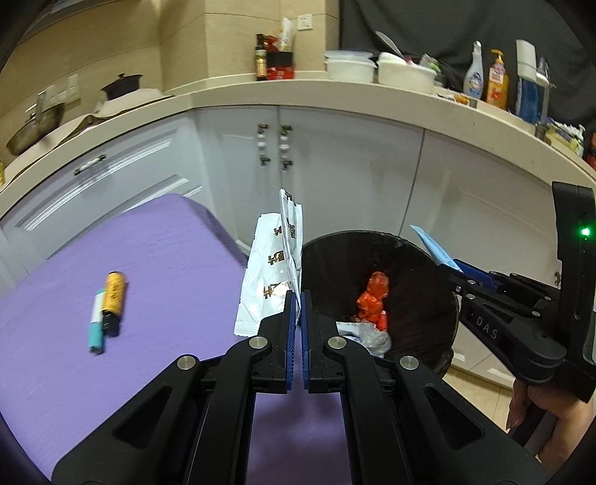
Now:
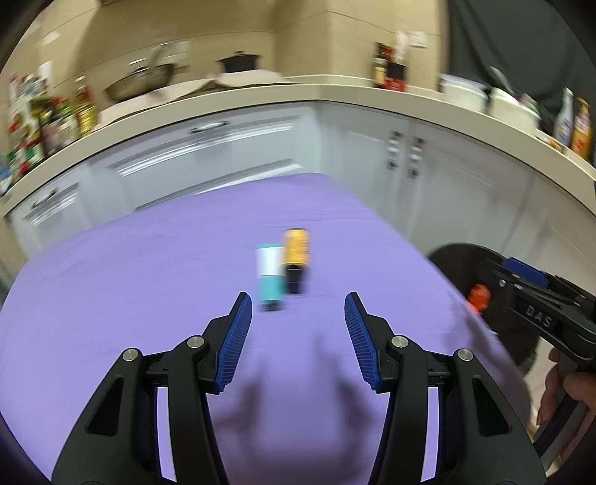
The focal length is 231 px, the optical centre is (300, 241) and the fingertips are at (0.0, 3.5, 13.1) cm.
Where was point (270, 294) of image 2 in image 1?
[92, 340]
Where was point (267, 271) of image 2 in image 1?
[94, 318]
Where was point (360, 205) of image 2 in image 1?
[196, 223]
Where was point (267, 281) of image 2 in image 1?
[93, 328]
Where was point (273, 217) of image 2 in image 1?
[115, 258]
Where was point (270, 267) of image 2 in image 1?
[96, 314]
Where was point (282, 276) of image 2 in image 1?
[100, 322]
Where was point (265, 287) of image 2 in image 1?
[91, 333]
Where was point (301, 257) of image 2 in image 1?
[112, 303]
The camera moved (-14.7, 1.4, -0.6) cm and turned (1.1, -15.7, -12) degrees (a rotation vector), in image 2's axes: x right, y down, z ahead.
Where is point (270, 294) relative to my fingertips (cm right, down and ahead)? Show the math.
In image 1: (92, 340)
Lens distortion: too large to triangulate
Estimated depth ~ 19.5 cm
Right of the camera = (x - centre x) * depth / focal length = (270 - 300) * 19.5 / 231 = -2.5 cm
Down from the camera = (y - centre y) * depth / focal length = (294 - 241) * 19.5 / 231 = 4.5 cm
Offset = (right, down, depth) - fingertips = (-2.5, 4.5, 19.5) - (0.0, 3.5, 13.1) = (-2.5, 1.0, 6.4) cm
Between the fingers? no
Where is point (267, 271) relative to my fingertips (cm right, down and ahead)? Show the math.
In image 1: (94, 318)
Lens distortion: too large to triangulate
Estimated depth ~ 22.0 cm
Right of the camera = (x - centre x) * depth / focal length = (267 - 300) * 22.0 / 231 = -3.1 cm
Down from the camera = (y - centre y) * depth / focal length = (271 - 241) * 22.0 / 231 = 2.9 cm
Offset = (right, down, depth) - fingertips = (-3.1, 2.9, 22.0) - (0.0, 3.5, 13.1) = (-3.1, -0.6, 8.9) cm
Between the fingers? no
